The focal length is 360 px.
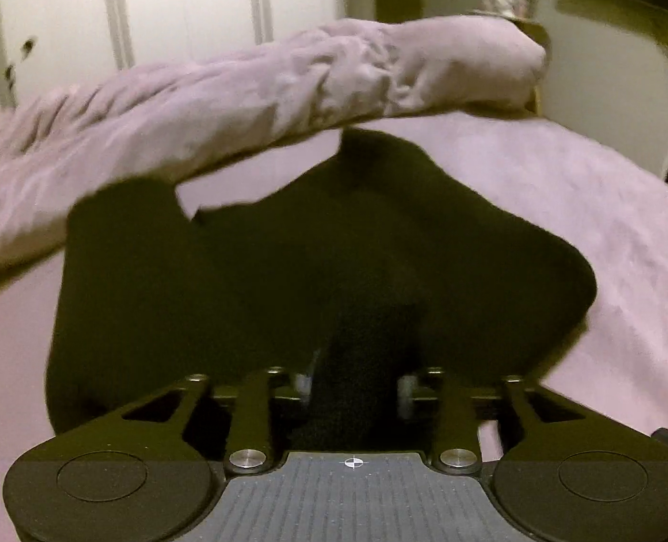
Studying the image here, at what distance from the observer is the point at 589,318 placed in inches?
8.47

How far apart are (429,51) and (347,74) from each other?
0.490ft

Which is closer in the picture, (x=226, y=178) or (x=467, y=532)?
(x=467, y=532)

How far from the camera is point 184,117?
43.6 cm

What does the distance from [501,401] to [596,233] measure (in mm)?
308

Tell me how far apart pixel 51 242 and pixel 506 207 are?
564mm

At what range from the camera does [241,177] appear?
45.2cm

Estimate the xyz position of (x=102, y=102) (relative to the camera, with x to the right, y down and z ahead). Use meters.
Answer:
(-0.547, -0.388, 0.638)

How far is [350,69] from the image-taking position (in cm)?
53.0

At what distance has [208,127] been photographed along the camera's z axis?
45.0cm

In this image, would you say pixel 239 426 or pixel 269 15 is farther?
pixel 269 15

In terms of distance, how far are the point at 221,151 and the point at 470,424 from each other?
496 mm

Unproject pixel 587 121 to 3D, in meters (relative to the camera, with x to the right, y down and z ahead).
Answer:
(1.447, -0.867, 1.546)

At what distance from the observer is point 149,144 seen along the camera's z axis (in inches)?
16.50

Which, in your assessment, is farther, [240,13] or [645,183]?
[240,13]

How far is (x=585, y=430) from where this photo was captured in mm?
58

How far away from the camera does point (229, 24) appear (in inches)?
61.96

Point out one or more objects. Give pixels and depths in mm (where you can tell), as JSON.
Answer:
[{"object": "pink bedspread", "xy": [614, 250], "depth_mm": 267}, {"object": "black garment", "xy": [256, 264]}]
